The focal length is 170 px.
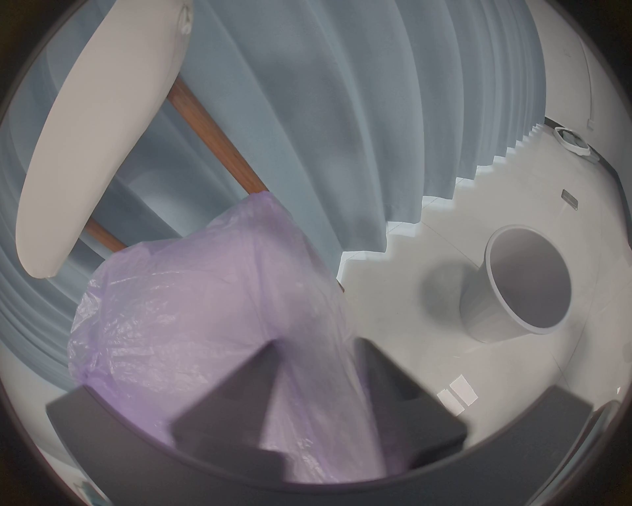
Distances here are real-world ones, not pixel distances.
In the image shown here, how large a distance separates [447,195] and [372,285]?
18.39 inches

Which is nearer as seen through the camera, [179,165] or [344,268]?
[179,165]

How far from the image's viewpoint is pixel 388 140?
36.3cm

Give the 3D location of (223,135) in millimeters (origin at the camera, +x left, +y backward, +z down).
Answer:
(111, -165, -142)

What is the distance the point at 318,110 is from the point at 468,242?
2.016 ft

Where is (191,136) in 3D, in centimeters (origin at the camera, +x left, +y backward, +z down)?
(24.9, -25.0, -23.3)

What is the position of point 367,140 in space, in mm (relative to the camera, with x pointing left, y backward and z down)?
(-100, -291, -221)

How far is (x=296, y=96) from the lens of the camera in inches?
9.31

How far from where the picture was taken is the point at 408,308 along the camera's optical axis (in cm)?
45.4

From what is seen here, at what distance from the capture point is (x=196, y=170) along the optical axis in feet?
0.954

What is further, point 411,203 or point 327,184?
point 411,203

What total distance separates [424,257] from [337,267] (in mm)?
299

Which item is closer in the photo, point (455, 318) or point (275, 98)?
point (275, 98)

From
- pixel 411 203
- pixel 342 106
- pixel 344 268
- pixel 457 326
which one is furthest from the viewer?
pixel 344 268

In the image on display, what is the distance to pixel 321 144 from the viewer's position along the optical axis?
1.020 ft

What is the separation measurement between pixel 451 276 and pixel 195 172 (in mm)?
735

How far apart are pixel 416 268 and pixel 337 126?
18.52 inches

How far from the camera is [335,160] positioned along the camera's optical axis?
1.096ft

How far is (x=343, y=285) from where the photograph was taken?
58.1 cm

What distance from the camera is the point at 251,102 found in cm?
21.0

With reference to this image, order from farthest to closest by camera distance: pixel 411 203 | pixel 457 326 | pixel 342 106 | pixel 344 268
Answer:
pixel 344 268
pixel 411 203
pixel 457 326
pixel 342 106

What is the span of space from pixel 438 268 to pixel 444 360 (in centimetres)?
28.0

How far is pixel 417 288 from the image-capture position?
1.561ft
